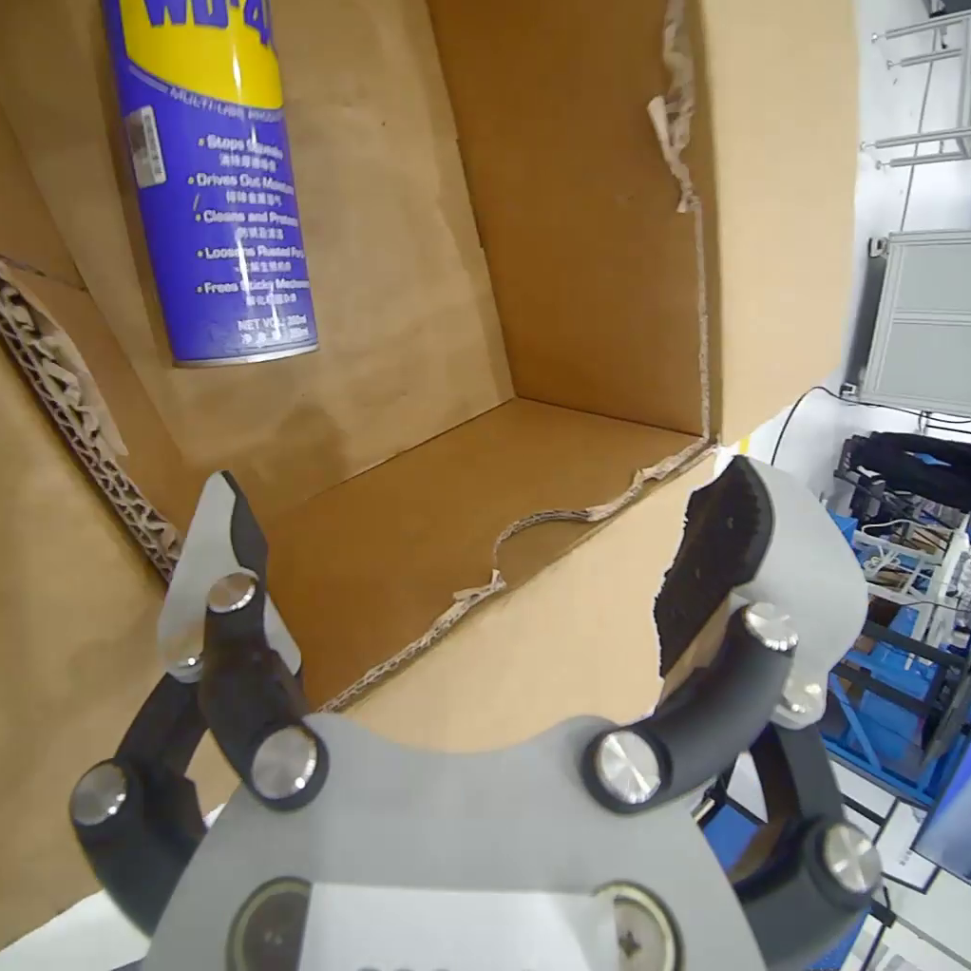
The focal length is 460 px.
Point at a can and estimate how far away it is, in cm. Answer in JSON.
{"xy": [189, 35], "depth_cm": 14.6}
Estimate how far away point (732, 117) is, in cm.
17.0
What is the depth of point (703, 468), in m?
0.224
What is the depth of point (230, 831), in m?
0.052
